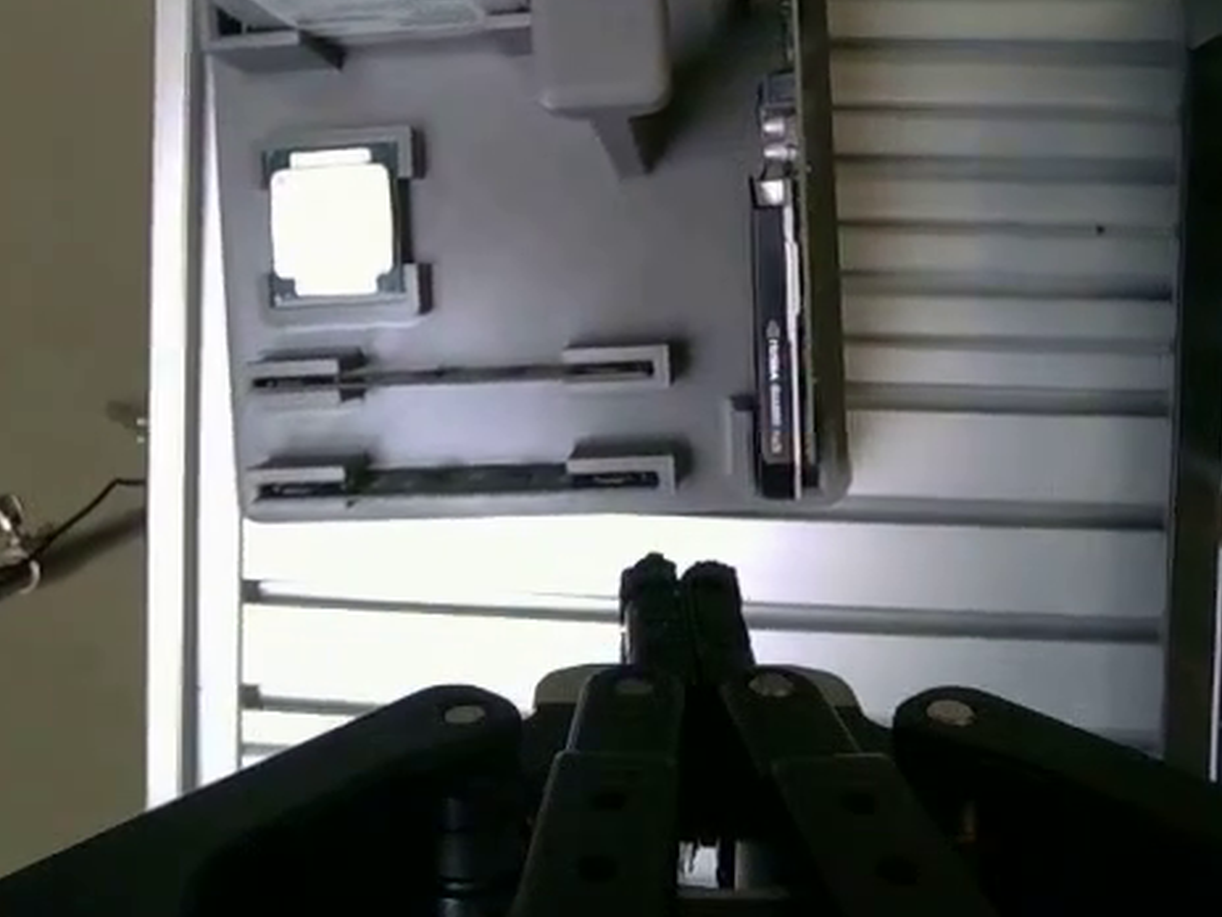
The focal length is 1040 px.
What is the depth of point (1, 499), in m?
0.575
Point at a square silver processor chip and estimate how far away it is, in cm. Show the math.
Pixel: (333, 198)
Edges: (330, 151), (336, 296)
Span in the image = sqrt((336 - 330)^2 + (296 - 151)^2) = 145 px
Real span: about 4.9 cm
Distance = focal length * real span / span in the image = 1040 * 4.9 / 145 = 35.1 cm
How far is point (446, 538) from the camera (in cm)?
37.1
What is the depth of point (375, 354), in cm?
36.4
